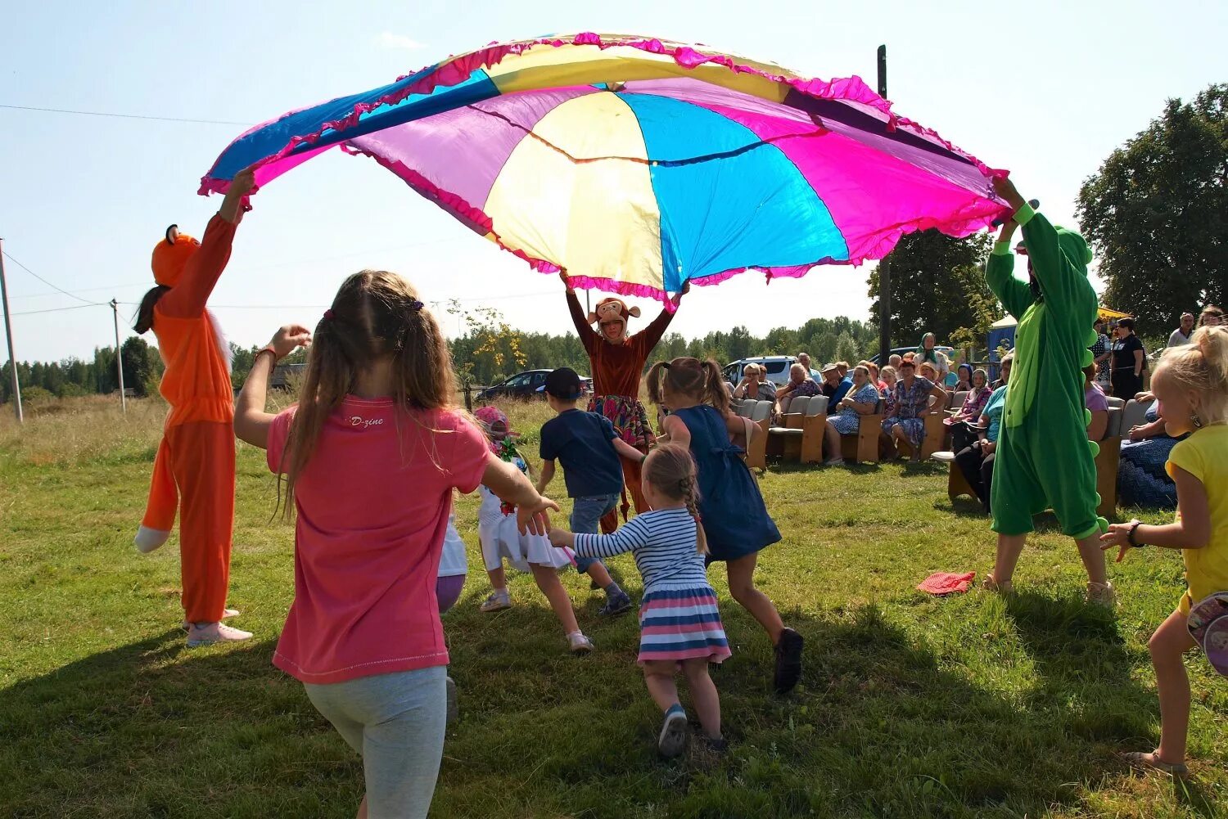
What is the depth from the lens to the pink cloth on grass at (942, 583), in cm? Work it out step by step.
Edge pixels: (918, 584), (971, 583)
Physical size across the view ≈ 34.7 cm
Size in the image = √((971 - 918)² + (584 - 583)²) = 53 px
Focal length ≈ 850 px
Depth = focal length · physical size / size in the image = 850 · 34.7 / 53 = 556.5 cm
